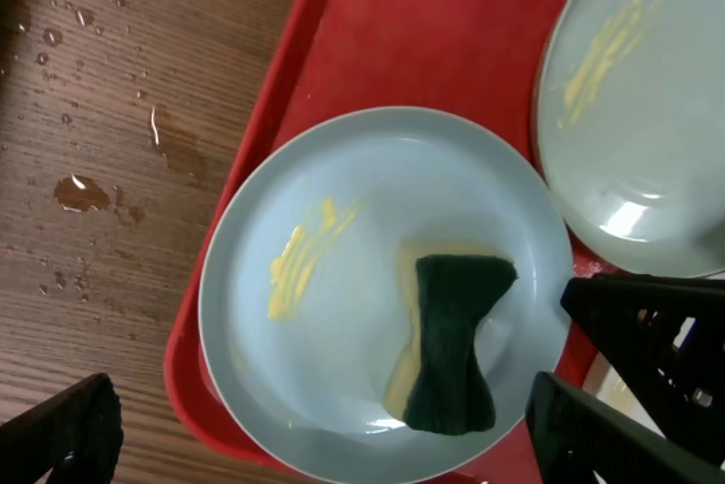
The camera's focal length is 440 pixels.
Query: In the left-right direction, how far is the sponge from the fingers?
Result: 0.054 m right
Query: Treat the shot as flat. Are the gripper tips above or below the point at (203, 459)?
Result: above
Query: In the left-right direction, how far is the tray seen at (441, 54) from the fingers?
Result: 0.059 m right
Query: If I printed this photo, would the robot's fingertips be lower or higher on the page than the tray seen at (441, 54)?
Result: lower
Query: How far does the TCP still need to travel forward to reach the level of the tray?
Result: 0.165 m
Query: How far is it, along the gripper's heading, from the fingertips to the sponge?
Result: 0.080 m
